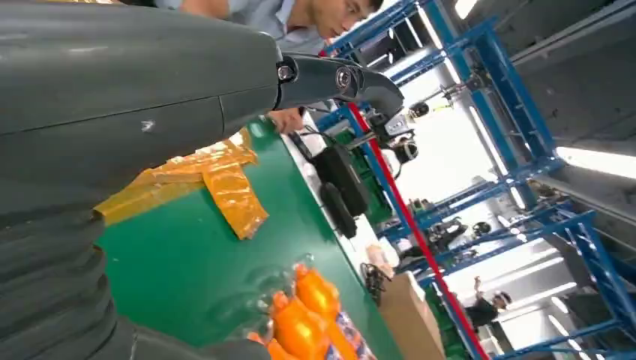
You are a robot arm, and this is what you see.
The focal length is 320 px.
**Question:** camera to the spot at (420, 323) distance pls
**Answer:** 872 millimeters

